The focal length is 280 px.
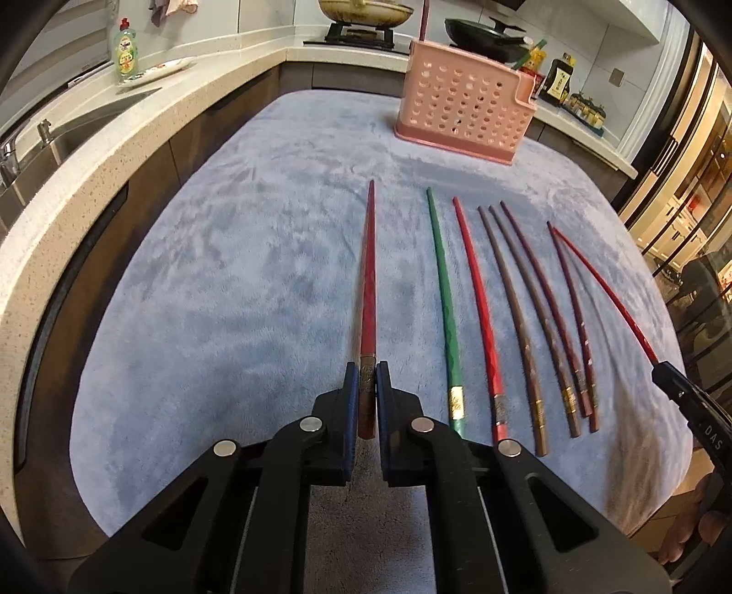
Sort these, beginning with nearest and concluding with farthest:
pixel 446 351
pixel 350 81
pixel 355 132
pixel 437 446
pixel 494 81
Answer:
pixel 437 446
pixel 446 351
pixel 494 81
pixel 355 132
pixel 350 81

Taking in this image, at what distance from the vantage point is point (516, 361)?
17.7 cm

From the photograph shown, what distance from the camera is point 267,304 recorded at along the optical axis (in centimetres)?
17.6

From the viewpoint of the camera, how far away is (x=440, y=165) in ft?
1.015

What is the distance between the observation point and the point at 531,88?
0.273m

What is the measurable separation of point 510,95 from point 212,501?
0.430 m

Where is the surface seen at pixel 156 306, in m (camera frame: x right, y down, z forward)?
(-0.150, 0.007, 0.160)

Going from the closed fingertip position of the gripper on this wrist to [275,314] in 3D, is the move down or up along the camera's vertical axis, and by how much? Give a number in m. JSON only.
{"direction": "up", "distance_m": 0.023}

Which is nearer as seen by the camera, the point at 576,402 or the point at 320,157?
the point at 576,402

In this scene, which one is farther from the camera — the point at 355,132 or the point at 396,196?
the point at 355,132

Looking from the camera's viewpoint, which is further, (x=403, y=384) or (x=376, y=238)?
(x=376, y=238)

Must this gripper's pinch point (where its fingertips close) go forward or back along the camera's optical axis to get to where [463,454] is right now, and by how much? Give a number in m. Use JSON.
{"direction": "back", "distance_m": 0.070}

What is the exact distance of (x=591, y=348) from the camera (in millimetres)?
190

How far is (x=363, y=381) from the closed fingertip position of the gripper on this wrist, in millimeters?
6

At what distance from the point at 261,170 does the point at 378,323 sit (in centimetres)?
20.4

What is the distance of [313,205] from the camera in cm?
23.3

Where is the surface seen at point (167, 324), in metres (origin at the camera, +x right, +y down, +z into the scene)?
(-0.135, 0.019, 0.155)

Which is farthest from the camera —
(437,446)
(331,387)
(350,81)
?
(350,81)

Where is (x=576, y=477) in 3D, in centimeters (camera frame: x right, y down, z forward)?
(15.1, 13.1, 12.8)

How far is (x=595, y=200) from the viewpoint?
37.8 centimetres

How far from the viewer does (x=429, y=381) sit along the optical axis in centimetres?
16.2

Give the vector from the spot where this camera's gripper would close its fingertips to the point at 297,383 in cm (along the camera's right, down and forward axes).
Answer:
(-3.9, 1.4, 2.1)

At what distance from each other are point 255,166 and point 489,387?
0.296 metres

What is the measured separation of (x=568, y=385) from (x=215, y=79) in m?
0.556

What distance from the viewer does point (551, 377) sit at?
0.565 feet

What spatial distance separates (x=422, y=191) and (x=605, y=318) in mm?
234

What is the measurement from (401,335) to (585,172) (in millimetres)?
1078
